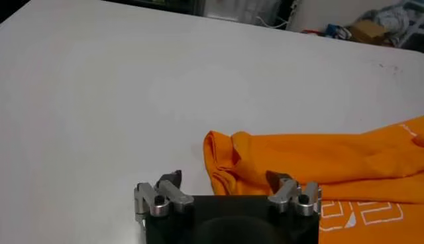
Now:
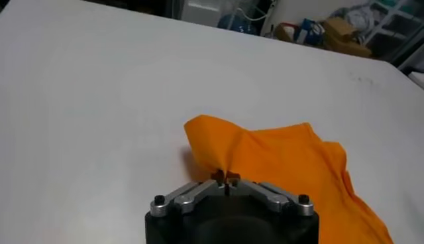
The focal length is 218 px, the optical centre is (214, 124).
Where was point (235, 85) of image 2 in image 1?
[232, 65]
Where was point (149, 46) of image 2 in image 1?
[149, 32]
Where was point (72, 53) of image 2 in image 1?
[74, 36]
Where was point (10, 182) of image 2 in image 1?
out of view
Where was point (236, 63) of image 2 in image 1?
[237, 47]
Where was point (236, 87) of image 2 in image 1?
[232, 67]
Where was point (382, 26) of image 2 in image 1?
[419, 26]
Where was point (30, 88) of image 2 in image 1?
[29, 60]
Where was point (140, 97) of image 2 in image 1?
[130, 71]
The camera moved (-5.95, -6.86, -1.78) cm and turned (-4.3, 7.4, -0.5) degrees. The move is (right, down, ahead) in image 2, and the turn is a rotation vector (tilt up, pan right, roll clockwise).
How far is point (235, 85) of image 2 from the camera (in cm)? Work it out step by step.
Match in image 1: (232, 65)
Lens distortion: small
With the camera's turn undone = (232, 65) rotated by (4.3, -7.4, 0.5) degrees = (204, 47)
Disparity in y = 47 − 85 = -38 px
Pixels from centre = 47 − 124 = -77 px
Depth = (focal length × move down − pixels from centre × move ahead) ÷ disparity = (218 × (-6.86) − (-77) × (-1.78)) ÷ (-38) = (-1495.48 − 137.06) ÷ (-38) = -1632.54 ÷ (-38) = 43.0 cm
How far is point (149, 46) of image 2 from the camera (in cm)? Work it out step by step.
Match in image 1: (149, 32)
Lens distortion: small
With the camera's turn undone = (149, 32) rotated by (4.3, -7.4, 0.5) degrees = (115, 6)
Disparity in y = 6 − 46 = -40 px
Pixels from centre = 6 − 124 = -118 px
Depth = (focal length × move down − pixels from centre × move ahead) ÷ disparity = (218 × (-6.86) − (-118) × (-1.78)) ÷ (-40) = (-1495.48 − 210.04) ÷ (-40) = -1705.52 ÷ (-40) = 42.6 cm
